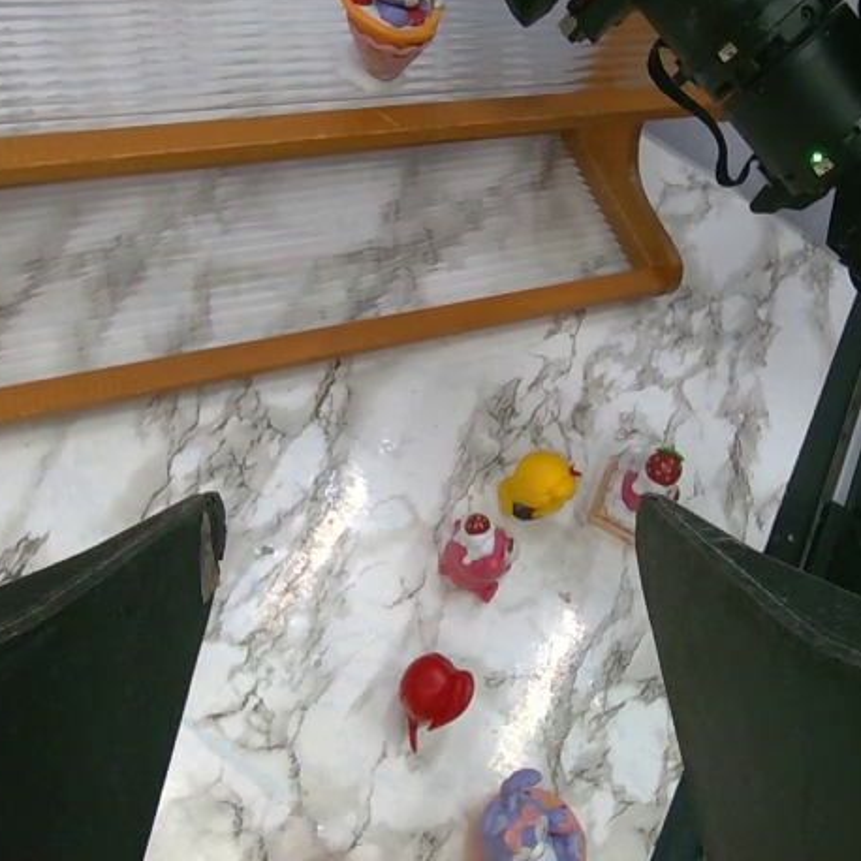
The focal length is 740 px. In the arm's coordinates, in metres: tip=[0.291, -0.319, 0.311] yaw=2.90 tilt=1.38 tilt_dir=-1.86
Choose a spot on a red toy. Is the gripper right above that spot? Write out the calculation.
Red toy: pixel (435, 690)
Spot straight below the gripper: (317, 702)
Offset right in the image ≈ 0.055 m
Offset up in the image ≈ 0.001 m
Image right, in the arm's axes = (cos(yaw), sin(yaw)) = (cos(2.90), sin(2.90)) = (-0.971, 0.239)
Image up, in the arm's axes = (-sin(yaw), cos(yaw)) = (-0.239, -0.971)
Move = offset right × image right + offset up × image up = 0.055 × (-0.971, 0.239) + 0.001 × (-0.239, -0.971) = (-0.054, 0.012) m
Target = tip + move = (0.291, -0.319) + (-0.054, 0.012) = (0.237, -0.307) m
Length of the move = √((-0.054)² + 0.012²) = 0.055 m
Lined up (within 0.02 m)? 0.055 ≥ 0.02, so no
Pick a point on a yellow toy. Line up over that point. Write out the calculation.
Yellow toy: pixel (542, 484)
Spot straight below the gripper: (317, 702)
Offset right in the image ≈ 0.116 m
Offset up in the image ≈ 0.117 m
Image right, in the arm's axes = (cos(yaw), sin(yaw)) = (cos(2.90), sin(2.90)) = (-0.971, 0.239)
Image up, in the arm's axes = (-sin(yaw), cos(yaw)) = (-0.239, -0.971)
Move = offset right × image right + offset up × image up = 0.116 × (-0.971, 0.239) + 0.117 × (-0.239, -0.971) = (-0.141, -0.086) m
Target = tip + move = (0.291, -0.319) + (-0.141, -0.086) = (0.150, -0.405) m
Length of the move = √((-0.141)² + (-0.086)²) = 0.165 m
Lined up before moving (within 0.02 m)? 0.165 ≥ 0.02, so no
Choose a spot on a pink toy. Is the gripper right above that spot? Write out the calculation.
Pink toy: pixel (480, 551)
Spot straight below the gripper: (317, 702)
Offset right in the image ≈ 0.077 m
Offset up in the image ≈ 0.073 m
Image right, in the arm's axes = (cos(yaw), sin(yaw)) = (cos(2.90), sin(2.90)) = (-0.971, 0.239)
Image up, in the arm's axes = (-sin(yaw), cos(yaw)) = (-0.239, -0.971)
Move = offset right × image right + offset up × image up = 0.077 × (-0.971, 0.239) + 0.073 × (-0.239, -0.971) = (-0.092, -0.052) m
Target = tip + move = (0.291, -0.319) + (-0.092, -0.052) = (0.199, -0.371) m
Length of the move = √((-0.092)² + (-0.052)²) = 0.106 m
Lined up (within 0.02 m)? 0.106 ≥ 0.02, so no
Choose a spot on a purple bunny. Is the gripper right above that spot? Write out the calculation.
Purple bunny: pixel (531, 824)
Spot straight below the gripper: (317, 702)
Offset right in the image ≈ 0.103 m
Offset up in the image ≈ -0.058 m
Image right, in the arm's axes = (cos(yaw), sin(yaw)) = (cos(2.90), sin(2.90)) = (-0.971, 0.239)
Image up, in the arm's axes = (-sin(yaw), cos(yaw)) = (-0.239, -0.971)
Move = offset right × image right + offset up × image up = 0.103 × (-0.971, 0.239) + (-0.058) × (-0.239, -0.971) = (-0.086, 0.081) m
Target = tip + move = (0.291, -0.319) + (-0.086, 0.081) = (0.205, -0.238) m
Length of the move = √((-0.086)² + 0.081²) = 0.118 m
Lined up (within 0.02 m)? 0.118 ≥ 0.02, so no
